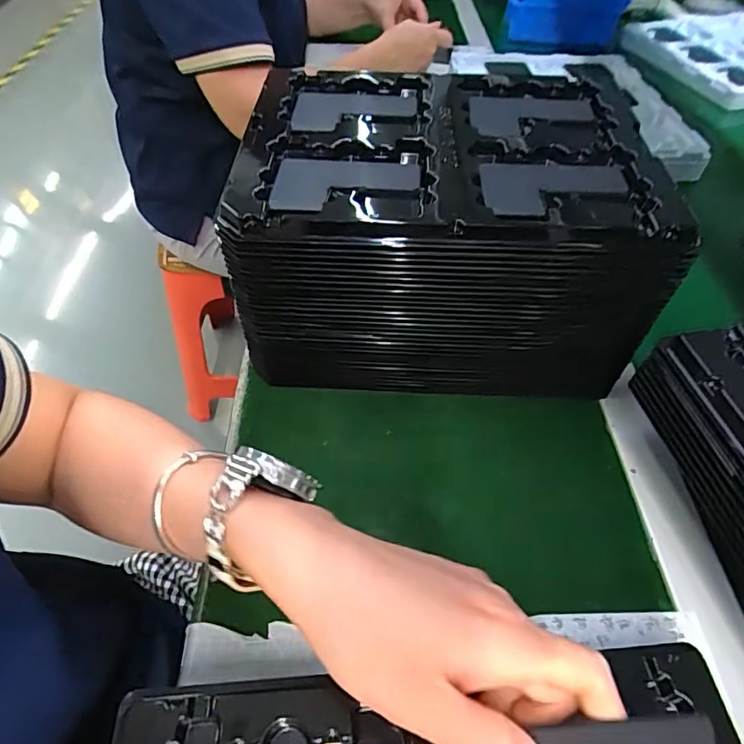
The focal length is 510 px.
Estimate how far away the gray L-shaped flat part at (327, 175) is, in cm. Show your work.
Endpoints: (272, 184), (419, 189)
Physical size ≈ 9.8 cm
Size in the image = √((419 − 272)² + (189 − 184)²) = 147 px
Distance = focal length × physical size / size in the image = 510 × 9.8 / 147 = 34.0 cm
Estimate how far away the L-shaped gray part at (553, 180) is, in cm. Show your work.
Endpoints: (481, 190), (628, 190)
Physical size ≈ 9.6 cm
Size in the image = 628 − 481 = 147 px
Distance = focal length × physical size / size in the image = 510 × 9.6 / 147 = 33.3 cm
